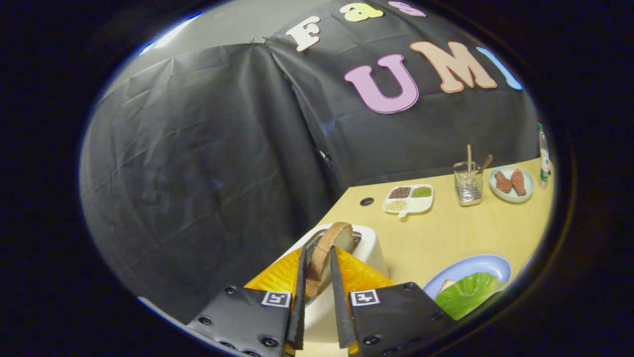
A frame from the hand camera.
### Tell me how far it is between the bench near (446, 233) and the white toaster near (369, 247).
0.271 meters

### What depth does the camera see the bench near (446, 233) at?
0.289 meters

### distance the point at (281, 268) and the point at (246, 87)
0.894 meters

### Give me the depth of the point at (281, 268).
0.101 meters

### Estimate how far from the lens the white toaster near (369, 247) is.
0.178 meters

### Calculate the distance from the point at (380, 277) to the point at (230, 142).
0.704 meters

### I need to know: is the point at (277, 85) over 1.5 meters from the camera? (Y/N)
N

